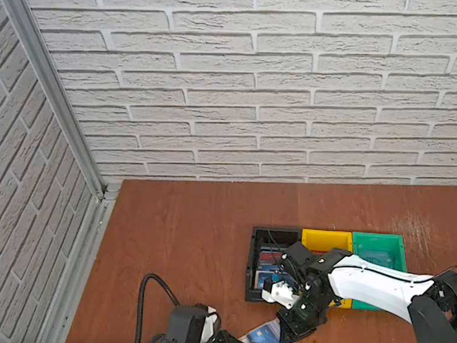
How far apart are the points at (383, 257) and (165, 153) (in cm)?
65.5
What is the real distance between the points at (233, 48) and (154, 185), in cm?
48.0
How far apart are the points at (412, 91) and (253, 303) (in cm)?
64.5
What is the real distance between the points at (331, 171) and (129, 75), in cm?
58.6
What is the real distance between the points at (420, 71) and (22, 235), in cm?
96.5
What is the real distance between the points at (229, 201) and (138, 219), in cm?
25.3
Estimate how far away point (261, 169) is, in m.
1.244
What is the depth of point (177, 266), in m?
1.074
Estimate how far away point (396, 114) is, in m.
1.106
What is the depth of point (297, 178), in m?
1.256
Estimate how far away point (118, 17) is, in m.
0.910
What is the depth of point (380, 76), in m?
1.023
